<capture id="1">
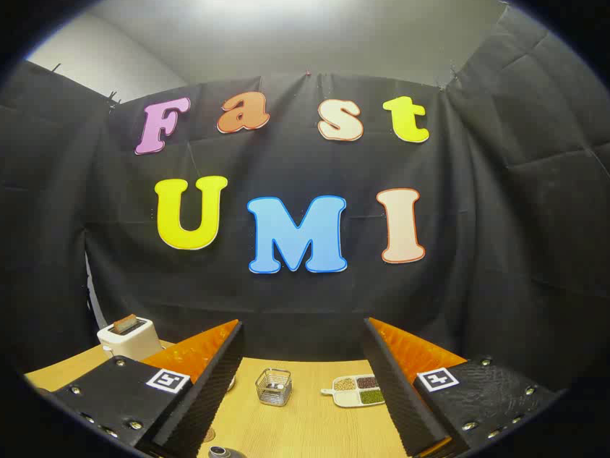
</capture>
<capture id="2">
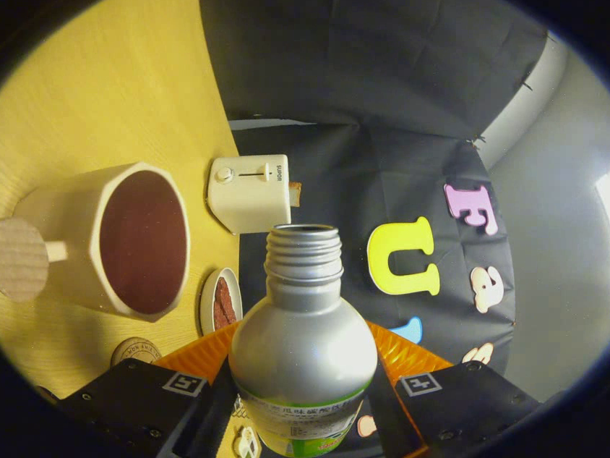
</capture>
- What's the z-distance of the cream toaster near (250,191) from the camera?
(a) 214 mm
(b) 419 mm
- b
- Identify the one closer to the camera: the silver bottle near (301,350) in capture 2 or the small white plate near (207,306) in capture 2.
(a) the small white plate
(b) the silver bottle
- b
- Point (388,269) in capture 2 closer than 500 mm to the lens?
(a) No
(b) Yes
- a
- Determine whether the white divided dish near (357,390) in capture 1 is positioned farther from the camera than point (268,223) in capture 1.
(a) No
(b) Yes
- a
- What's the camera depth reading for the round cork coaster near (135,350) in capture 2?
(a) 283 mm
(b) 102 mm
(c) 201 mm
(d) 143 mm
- d
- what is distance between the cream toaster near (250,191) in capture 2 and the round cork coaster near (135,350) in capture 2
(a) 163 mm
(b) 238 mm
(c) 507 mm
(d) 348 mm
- d
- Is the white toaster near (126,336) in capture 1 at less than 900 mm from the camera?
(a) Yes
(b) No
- a
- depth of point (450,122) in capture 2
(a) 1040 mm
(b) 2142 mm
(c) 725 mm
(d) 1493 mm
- a
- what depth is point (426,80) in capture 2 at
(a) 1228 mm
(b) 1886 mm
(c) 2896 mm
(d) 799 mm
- d
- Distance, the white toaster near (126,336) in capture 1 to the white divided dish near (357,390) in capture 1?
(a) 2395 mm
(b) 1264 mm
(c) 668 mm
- c
